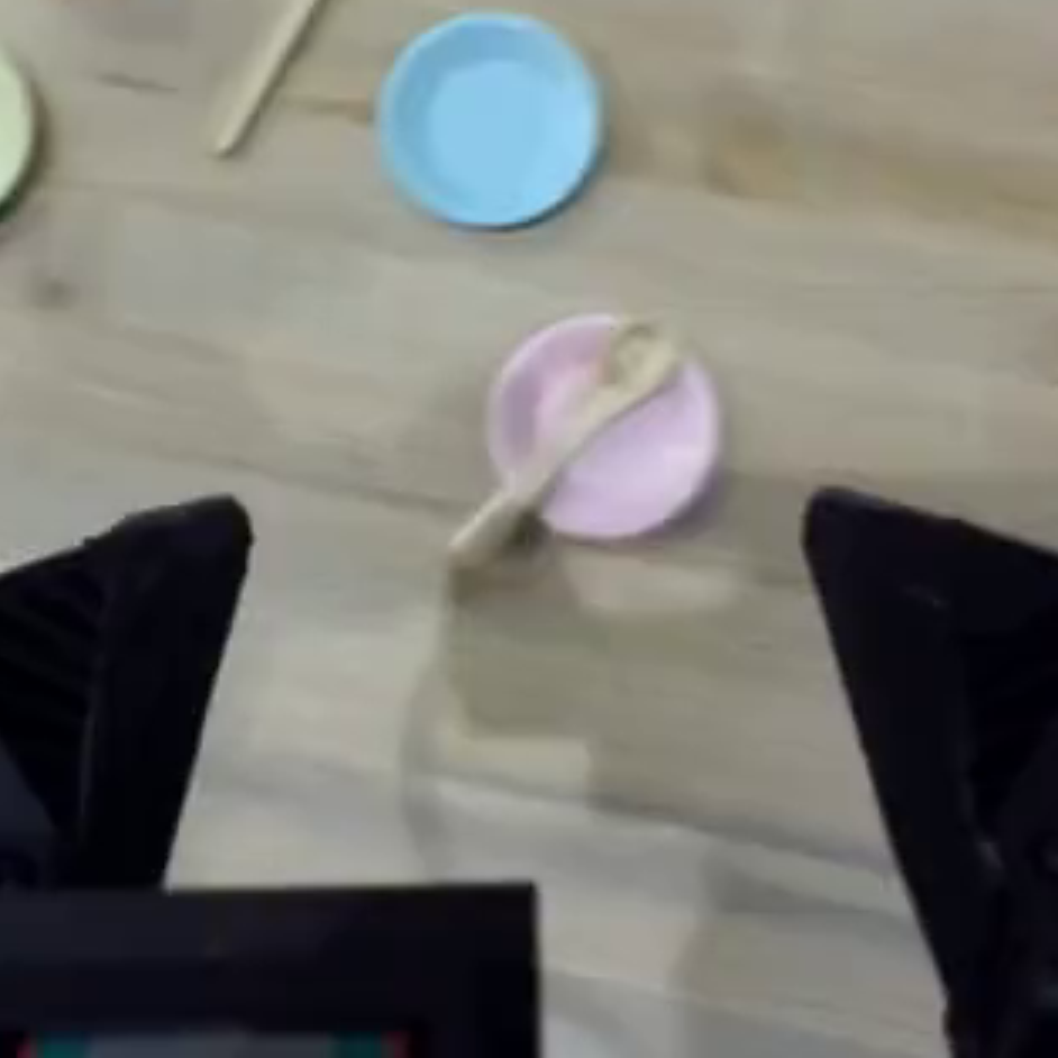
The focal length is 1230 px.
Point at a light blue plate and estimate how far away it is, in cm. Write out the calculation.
Location: (490, 92)
Edge pixels: (379, 121), (601, 121)
Span in pixels = 601 - 379 = 222 px
Actual span: about 8.0 cm
Distance = focal length * actual span / span in pixels = 1230 * 8.0 / 222 = 44.3 cm
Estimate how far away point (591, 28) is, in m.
0.45
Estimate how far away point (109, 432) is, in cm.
45.1
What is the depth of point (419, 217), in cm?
45.0
